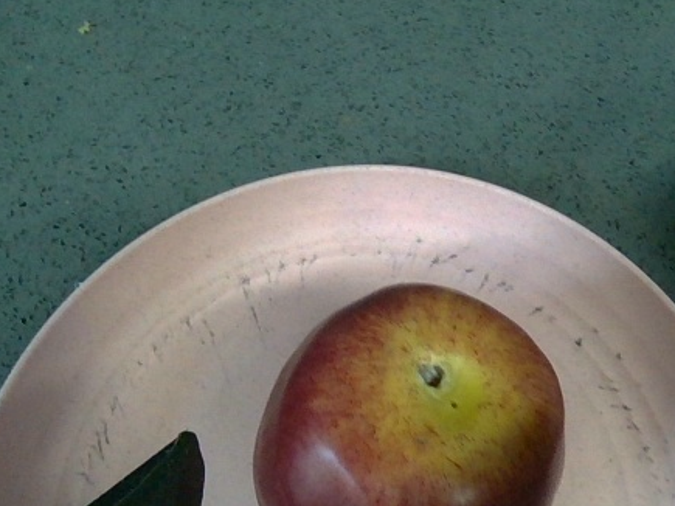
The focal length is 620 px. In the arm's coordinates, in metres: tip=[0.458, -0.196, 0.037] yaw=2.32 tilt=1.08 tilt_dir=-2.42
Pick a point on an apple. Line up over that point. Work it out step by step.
Apple: pixel (410, 450)
Spot straight below the gripper: (425, 498)
Offset right in the image: about -0.003 m
Offset up in the image: about 0.010 m
Image right, in the arm's axes = (cos(yaw), sin(yaw)) = (cos(2.32), sin(2.32)) = (-0.681, 0.732)
Image up, in the arm's axes = (-sin(yaw), cos(yaw)) = (-0.732, -0.681)
Move = offset right * image right + offset up * image up = -0.003 * (-0.681, 0.732) + 0.010 * (-0.732, -0.681) = (-0.005, -0.009) m
New position = tip + move = (0.458, -0.196) + (-0.005, -0.009) = (0.453, -0.205) m
Distance to move = sqrt((-0.005)^2 + (-0.009)^2) = 0.010 m
Already lined up (within 0.02 m)? 0.010 < 0.02, so yes
